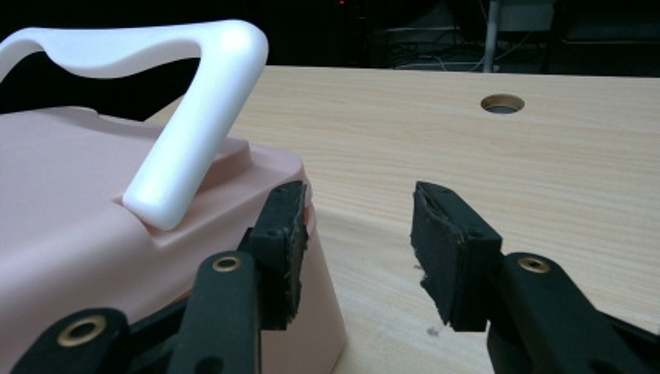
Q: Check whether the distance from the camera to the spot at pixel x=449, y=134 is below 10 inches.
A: no
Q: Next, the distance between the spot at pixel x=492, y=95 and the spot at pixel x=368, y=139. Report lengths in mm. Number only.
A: 178
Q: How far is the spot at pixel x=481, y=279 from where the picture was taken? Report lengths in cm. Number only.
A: 7
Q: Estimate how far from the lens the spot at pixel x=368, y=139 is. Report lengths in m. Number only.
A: 0.42
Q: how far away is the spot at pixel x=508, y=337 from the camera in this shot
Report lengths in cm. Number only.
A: 7
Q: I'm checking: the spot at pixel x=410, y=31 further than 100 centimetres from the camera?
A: yes
